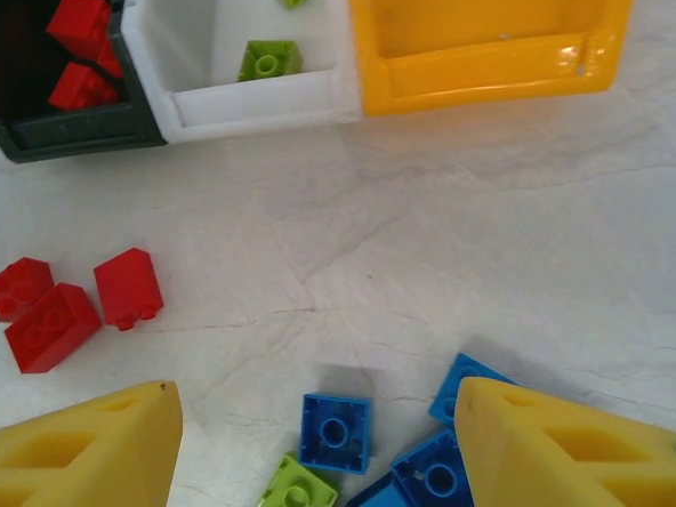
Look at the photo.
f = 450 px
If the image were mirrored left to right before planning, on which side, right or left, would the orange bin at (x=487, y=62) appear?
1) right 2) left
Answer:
2
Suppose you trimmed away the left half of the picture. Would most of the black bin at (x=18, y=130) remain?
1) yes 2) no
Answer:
2
